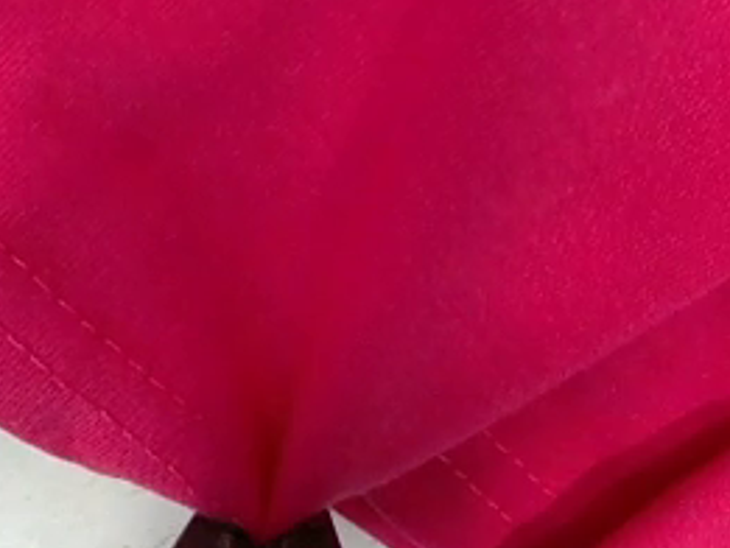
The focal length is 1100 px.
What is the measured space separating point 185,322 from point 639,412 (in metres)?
0.057

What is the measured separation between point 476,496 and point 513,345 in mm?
28

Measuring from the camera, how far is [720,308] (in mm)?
128

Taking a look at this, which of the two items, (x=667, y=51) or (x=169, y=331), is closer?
(x=667, y=51)

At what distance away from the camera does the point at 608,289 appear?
121 millimetres

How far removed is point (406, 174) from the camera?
0.121 m

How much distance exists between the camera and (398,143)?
12.1 cm

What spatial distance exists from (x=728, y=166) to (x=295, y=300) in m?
0.050

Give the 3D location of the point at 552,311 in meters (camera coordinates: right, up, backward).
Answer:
(0.021, -0.004, -0.122)

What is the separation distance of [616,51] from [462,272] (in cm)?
2.7

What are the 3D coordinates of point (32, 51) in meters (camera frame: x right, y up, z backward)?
(-0.035, 0.023, -0.118)

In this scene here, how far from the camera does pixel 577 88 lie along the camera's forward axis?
0.114 meters

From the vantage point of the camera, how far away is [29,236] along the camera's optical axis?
12.6 cm

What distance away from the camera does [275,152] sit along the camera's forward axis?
0.124 metres

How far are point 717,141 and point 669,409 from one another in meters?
0.037

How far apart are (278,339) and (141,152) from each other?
27 mm

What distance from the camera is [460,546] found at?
5.76 inches

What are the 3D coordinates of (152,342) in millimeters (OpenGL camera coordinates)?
(-26, -8, -132)

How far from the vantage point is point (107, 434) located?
0.440ft
